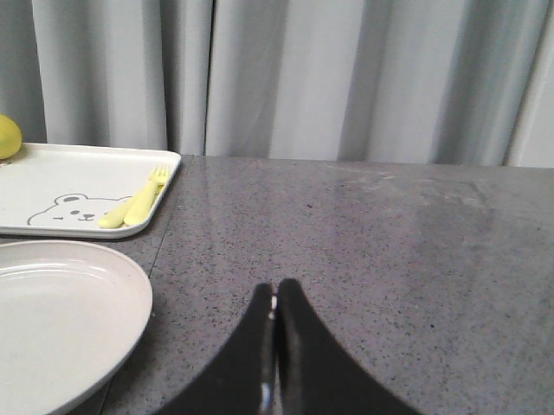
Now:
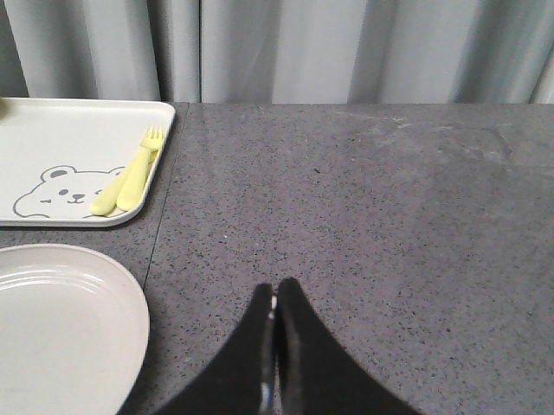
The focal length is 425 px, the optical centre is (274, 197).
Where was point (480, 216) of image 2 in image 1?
[460, 243]
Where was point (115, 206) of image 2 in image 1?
[123, 223]
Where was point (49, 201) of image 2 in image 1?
[61, 218]
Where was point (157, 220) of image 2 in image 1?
[160, 235]
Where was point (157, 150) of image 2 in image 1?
[163, 185]
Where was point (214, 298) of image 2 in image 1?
[211, 295]
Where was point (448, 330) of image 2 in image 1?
[432, 326]
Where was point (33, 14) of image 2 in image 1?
[62, 73]
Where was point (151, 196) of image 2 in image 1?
[155, 218]
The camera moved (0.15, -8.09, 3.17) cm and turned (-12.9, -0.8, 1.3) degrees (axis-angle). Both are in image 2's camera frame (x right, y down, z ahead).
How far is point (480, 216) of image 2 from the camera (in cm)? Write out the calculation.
Same point in image 1: (460, 243)
Lens distortion: small
With the camera's turn undone = (460, 243) rotated by (12.9, 0.8, -1.3) degrees = (467, 143)
Shift in y = 143 - 216 = -73 px
Pixels from centre = 143 - 197 = -54 px
Depth = (focal length × move down - pixels from centre × move ahead) / shift = (425 × (-8.09) - (-54) × 3.17) / (-73) = (-3438.25 - (-171.18)) / (-73) = -3267.07 / (-73) = 44.8 cm
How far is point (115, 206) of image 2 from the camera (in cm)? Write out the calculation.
Same point in image 1: (123, 223)
Lens distortion: small
With the camera's turn undone = (123, 223) rotated by (12.9, 0.8, -1.3) degrees = (128, 130)
Shift in y = 130 - 206 = -76 px
Pixels from centre = 130 - 197 = -67 px
Depth = (focal length × move down - pixels from centre × move ahead) / shift = (425 × (-8.09) - (-67) × 3.17) / (-76) = (-3438.25 - (-212.39)) / (-76) = -3225.86 / (-76) = 42.4 cm
